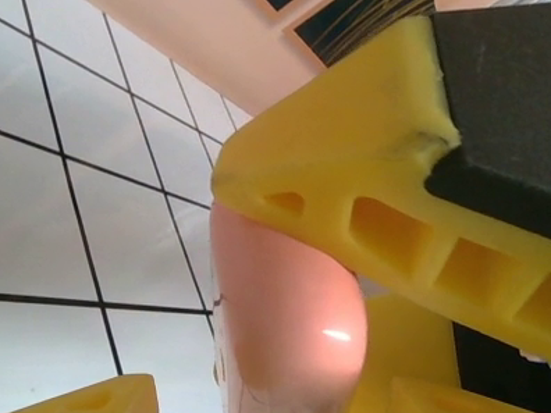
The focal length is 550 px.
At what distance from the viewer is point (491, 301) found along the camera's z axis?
2.80 inches

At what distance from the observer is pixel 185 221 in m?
0.425

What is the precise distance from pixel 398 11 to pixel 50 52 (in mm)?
487

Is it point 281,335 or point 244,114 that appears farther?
point 244,114

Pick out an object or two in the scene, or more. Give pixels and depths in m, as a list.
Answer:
- pale peach charging case (281, 338): 0.076 m

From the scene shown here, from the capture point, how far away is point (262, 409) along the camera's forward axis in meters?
0.081

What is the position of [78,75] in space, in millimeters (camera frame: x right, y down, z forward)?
(-145, -96, 401)

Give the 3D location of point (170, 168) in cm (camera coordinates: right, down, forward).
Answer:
(-8.6, -3.1, 44.9)

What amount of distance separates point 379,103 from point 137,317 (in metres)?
0.273

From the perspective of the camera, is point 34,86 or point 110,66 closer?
point 34,86

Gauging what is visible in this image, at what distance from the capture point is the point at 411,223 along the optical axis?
3.01 inches

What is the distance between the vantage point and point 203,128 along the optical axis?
22.14 inches

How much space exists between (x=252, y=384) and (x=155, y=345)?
252mm

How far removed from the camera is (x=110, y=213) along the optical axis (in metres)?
0.346

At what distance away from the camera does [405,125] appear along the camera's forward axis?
0.064m

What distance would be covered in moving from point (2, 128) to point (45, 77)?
0.251 ft

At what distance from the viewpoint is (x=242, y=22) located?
62.8 centimetres

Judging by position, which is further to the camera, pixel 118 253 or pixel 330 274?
pixel 118 253
